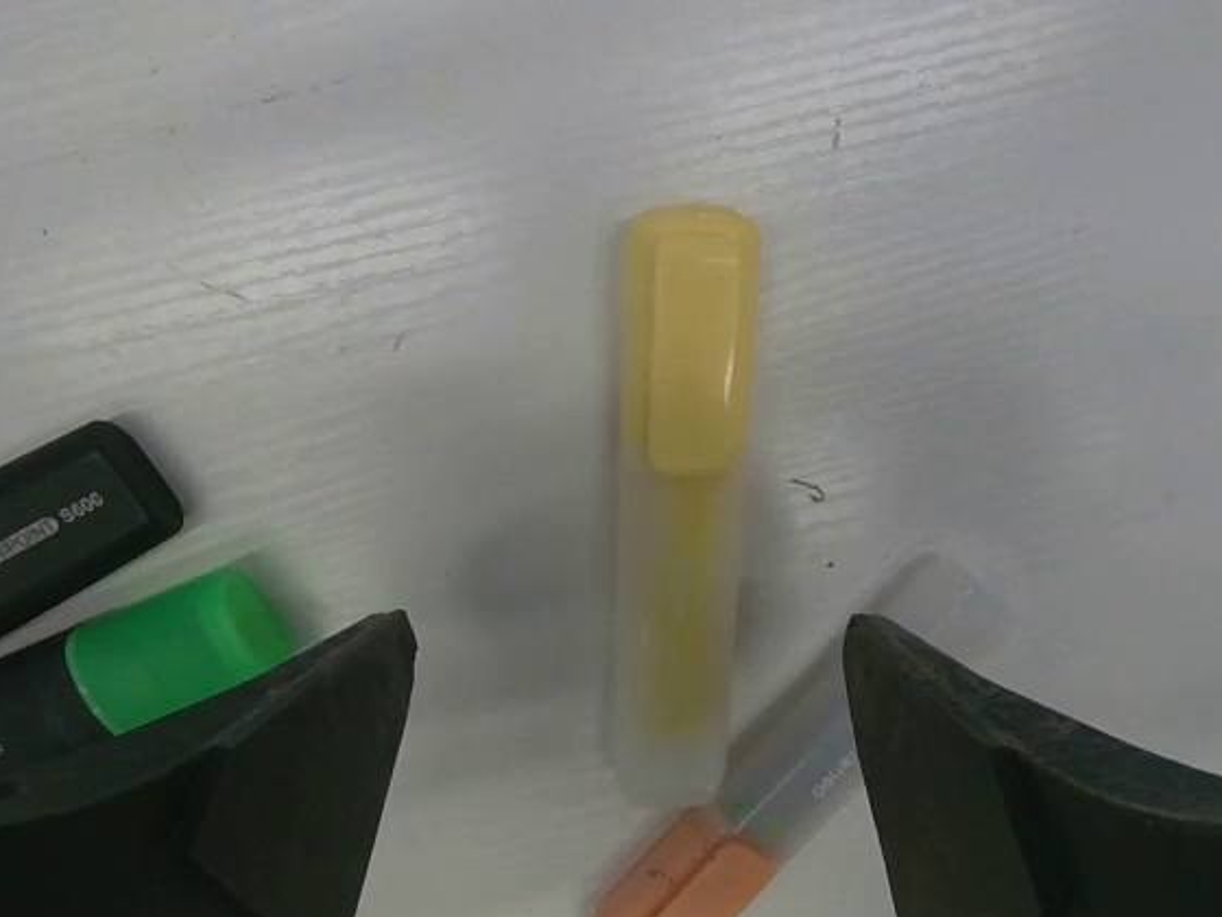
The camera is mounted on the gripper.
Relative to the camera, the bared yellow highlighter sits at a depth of 5.5 inches.
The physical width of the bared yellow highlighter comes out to 0.9 inches.
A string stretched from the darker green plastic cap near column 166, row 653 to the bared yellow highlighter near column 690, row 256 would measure 4.6 inches.
